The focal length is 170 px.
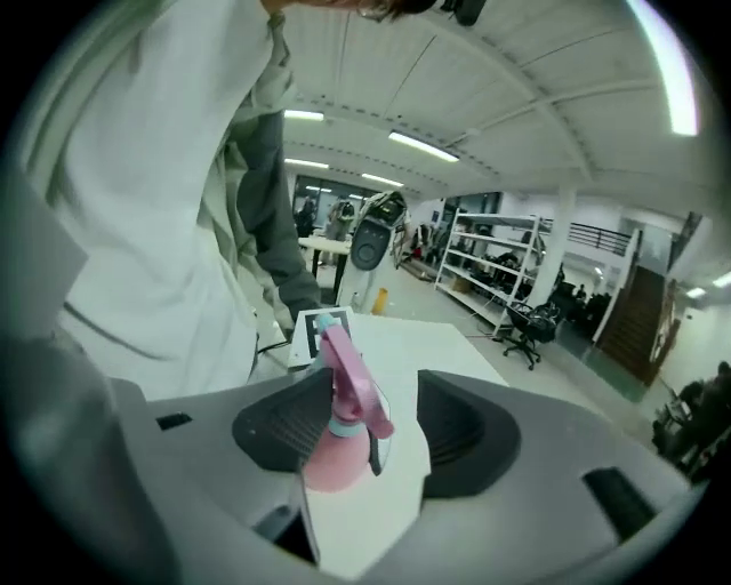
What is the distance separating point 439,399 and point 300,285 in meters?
0.30

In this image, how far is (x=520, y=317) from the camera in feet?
5.79

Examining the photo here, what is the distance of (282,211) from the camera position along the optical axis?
0.884 ft

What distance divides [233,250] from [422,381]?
0.917 feet

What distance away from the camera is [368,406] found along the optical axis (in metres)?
0.10

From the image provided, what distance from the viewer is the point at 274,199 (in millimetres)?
248

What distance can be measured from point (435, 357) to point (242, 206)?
22.04 inches

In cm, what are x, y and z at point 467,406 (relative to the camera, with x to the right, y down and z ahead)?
(4.4, 5.3, 6.2)

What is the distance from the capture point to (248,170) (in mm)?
197

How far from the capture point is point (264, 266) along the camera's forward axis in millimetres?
290

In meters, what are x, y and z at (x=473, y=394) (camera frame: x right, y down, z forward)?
(0.048, 0.049, 0.065)

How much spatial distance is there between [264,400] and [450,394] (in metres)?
0.09

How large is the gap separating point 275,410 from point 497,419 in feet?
0.30

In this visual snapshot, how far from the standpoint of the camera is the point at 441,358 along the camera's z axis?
0.46 meters

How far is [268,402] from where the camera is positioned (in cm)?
5.9

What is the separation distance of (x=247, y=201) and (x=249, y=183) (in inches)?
1.12

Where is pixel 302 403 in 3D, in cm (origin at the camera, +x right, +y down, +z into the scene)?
(-3.5, 6.1, 7.7)

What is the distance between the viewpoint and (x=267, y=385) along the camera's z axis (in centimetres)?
7.1
